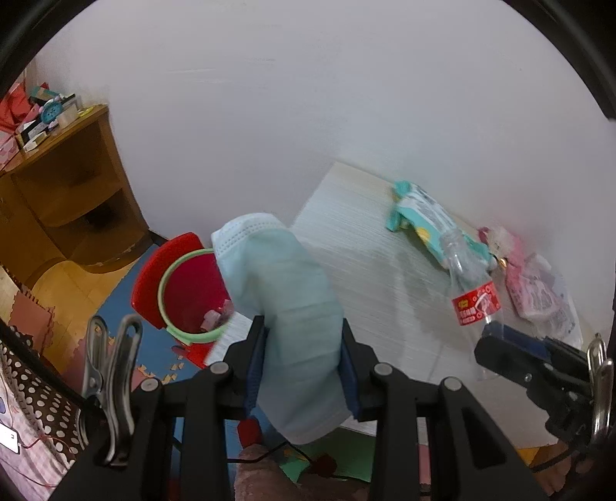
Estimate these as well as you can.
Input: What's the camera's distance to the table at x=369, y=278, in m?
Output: 0.256
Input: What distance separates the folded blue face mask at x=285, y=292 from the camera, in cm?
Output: 10.2
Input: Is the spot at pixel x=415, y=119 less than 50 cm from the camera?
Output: yes
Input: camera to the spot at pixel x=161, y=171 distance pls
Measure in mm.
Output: 602
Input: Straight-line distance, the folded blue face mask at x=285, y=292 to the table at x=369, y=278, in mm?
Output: 177
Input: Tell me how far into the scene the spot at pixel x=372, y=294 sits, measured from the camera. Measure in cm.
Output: 24.5
